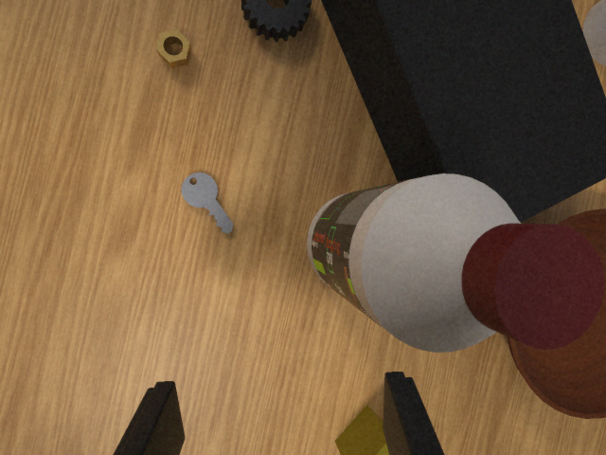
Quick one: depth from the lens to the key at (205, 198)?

212 mm.

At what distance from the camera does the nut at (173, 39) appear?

205 mm.

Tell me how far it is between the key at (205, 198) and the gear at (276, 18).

109 mm.

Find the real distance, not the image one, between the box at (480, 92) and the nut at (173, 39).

165 mm.

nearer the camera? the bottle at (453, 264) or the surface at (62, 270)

The bottle at (453, 264).

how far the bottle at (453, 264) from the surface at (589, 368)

232 mm.

